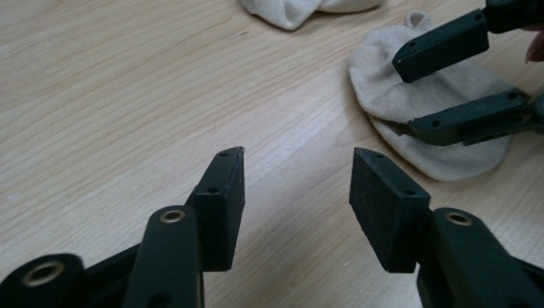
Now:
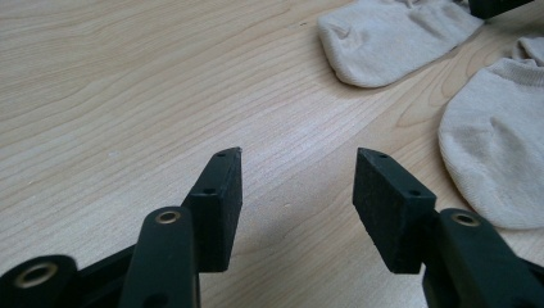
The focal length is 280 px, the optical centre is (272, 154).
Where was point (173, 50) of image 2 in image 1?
[98, 72]
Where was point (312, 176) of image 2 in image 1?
hidden
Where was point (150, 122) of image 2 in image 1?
[61, 156]
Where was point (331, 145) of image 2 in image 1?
[259, 172]
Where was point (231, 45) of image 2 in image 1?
[162, 62]
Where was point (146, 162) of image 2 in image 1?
[51, 203]
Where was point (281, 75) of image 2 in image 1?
[213, 93]
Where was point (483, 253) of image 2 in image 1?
on the gripper
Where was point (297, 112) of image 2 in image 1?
[225, 135]
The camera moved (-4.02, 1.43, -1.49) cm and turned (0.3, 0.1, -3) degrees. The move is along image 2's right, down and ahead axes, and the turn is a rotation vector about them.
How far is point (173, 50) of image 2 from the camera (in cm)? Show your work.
Match in image 1: (98, 72)
Lens distortion: small
With the camera's turn undone = (98, 72) rotated by (-0.3, -0.1, 3) degrees = (102, 65)
Shift in x = 102 - 173 = -71 px
Pixels from centre = 102 - 272 = -170 px
Depth = (focal length · move right - pixels from centre · move ahead) / shift = (280 · (-4.02) - (-170) · (-1.49)) / (-71) = (-1125.6 - 253.3) / (-71) = -1378.9 / (-71) = 19.4 cm
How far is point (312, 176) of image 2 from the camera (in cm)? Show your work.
Match in image 1: hidden, so can't triangulate
Estimated depth ≈ 14.5 cm
